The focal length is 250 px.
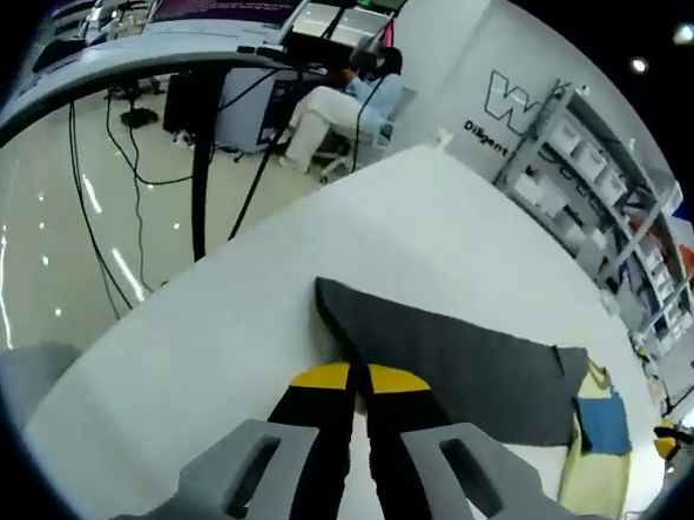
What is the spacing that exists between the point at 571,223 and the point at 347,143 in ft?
7.24

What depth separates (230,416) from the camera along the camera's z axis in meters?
0.10

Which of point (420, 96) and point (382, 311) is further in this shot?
point (420, 96)

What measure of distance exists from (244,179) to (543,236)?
1.81m

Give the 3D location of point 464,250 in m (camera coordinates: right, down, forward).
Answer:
(0.171, -0.013, 0.335)

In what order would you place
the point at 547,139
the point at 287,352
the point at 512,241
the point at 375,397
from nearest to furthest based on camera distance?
the point at 375,397
the point at 287,352
the point at 512,241
the point at 547,139

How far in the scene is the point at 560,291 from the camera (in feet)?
1.39

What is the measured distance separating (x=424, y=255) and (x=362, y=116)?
1.67 meters

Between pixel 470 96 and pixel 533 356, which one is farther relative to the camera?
pixel 470 96

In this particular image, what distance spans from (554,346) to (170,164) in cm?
221.4

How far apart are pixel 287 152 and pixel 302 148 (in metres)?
0.16

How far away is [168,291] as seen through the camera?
13.6 cm

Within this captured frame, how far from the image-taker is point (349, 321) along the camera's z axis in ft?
0.57

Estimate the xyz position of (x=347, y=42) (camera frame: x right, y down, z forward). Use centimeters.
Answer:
(-5.7, -276.7, 228.7)

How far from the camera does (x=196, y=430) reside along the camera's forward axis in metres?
0.09

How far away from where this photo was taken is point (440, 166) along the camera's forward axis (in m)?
0.67

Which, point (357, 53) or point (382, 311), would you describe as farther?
point (357, 53)

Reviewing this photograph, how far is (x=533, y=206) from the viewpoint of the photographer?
1637mm

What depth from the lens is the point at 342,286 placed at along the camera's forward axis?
7.56 inches

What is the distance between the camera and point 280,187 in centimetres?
172.3

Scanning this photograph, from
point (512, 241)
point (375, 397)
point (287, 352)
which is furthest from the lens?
point (512, 241)

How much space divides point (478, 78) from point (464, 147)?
0.79m

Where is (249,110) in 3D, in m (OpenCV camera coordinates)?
(-0.774, -1.138, 1.572)
